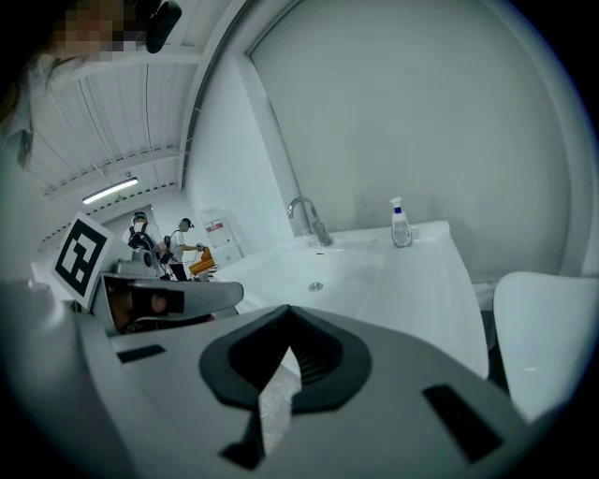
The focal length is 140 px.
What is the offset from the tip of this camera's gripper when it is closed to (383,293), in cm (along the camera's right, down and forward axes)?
(19.7, 6.3, 15.9)

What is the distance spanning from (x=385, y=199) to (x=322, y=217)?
38.7cm

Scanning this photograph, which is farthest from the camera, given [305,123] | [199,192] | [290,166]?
[199,192]

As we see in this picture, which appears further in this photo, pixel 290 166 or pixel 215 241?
pixel 215 241

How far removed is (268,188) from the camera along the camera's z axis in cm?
89.8

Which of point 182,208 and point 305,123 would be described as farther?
point 182,208

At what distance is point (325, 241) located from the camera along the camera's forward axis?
64.1 cm

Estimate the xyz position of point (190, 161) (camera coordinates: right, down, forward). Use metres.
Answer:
(-1.929, -1.442, 2.049)

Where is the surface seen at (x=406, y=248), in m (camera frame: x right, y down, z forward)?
(0.366, 0.029, 0.395)

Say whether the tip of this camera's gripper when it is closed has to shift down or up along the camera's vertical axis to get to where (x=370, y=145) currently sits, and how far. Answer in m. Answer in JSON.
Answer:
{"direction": "up", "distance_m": 0.489}

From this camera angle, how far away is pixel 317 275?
65.3 centimetres

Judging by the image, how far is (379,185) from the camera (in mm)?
584

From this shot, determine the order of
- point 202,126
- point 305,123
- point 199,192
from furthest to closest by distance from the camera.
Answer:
point 199,192 > point 202,126 > point 305,123

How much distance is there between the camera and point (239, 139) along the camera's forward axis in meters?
0.914

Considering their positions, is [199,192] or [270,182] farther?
[199,192]

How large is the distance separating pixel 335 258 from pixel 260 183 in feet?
2.348

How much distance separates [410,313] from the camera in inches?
7.25

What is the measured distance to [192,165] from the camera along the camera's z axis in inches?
79.05

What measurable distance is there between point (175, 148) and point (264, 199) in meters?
2.540

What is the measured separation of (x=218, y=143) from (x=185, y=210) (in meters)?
2.987

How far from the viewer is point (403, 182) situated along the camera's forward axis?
1.665 feet

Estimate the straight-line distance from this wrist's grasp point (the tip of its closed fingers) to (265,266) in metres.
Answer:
0.672

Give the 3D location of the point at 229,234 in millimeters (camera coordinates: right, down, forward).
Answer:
(-773, -62, 1576)

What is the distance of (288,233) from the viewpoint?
3.027ft

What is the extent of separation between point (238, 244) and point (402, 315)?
164.8 cm

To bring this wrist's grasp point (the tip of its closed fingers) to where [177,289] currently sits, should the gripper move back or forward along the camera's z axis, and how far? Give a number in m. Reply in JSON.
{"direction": "back", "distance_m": 0.019}

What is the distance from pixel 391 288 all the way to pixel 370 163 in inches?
22.72
